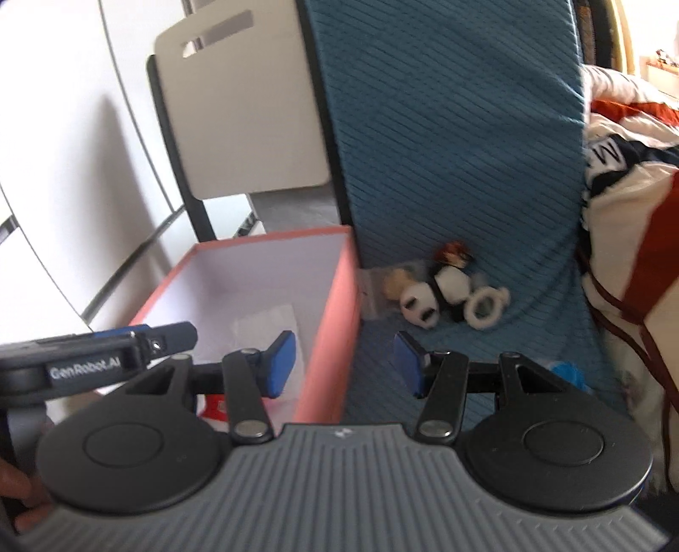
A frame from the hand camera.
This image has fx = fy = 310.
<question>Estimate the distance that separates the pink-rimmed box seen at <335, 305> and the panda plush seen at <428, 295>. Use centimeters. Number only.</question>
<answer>14.0</answer>
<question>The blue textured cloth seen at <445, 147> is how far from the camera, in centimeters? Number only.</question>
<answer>38.0</answer>
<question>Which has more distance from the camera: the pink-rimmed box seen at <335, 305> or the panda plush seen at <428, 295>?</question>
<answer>panda plush</answer>
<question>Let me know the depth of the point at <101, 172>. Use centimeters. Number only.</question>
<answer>48.4</answer>
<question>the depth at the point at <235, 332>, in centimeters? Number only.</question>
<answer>50.4</answer>
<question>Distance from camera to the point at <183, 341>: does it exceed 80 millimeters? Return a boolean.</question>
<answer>true</answer>
